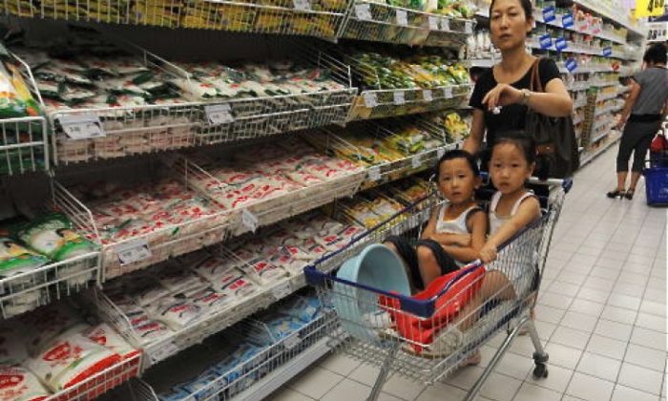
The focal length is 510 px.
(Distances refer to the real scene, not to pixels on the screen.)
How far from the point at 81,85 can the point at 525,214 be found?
1.60 meters

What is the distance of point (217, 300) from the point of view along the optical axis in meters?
1.96

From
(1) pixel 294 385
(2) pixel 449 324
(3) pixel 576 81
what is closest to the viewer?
(2) pixel 449 324

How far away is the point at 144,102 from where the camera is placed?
5.44ft

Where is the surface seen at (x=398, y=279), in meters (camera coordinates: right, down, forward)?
(0.22, 0.27, 1.74)

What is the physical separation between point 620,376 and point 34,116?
2558 mm

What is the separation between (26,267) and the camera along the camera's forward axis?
132 centimetres

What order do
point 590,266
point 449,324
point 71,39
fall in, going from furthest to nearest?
point 590,266 → point 71,39 → point 449,324

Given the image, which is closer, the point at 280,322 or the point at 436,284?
the point at 436,284

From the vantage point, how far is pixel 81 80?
160cm

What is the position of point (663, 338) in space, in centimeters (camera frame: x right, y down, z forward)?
(173, 72, 270)

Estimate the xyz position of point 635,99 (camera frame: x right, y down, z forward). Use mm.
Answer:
(3218, -1076, 5480)

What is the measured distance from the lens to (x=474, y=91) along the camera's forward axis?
2395mm

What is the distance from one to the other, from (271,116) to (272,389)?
1116 mm

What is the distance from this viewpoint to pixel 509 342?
1830 mm

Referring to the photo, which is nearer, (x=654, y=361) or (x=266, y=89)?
(x=266, y=89)

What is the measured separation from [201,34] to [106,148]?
111 centimetres

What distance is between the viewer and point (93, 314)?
178 cm

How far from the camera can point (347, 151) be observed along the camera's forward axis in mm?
2688

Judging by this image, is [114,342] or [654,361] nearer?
[114,342]

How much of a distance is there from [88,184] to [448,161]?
1.43 m

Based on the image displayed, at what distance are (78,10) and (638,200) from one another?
226 inches

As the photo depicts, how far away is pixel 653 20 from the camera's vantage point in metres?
14.7
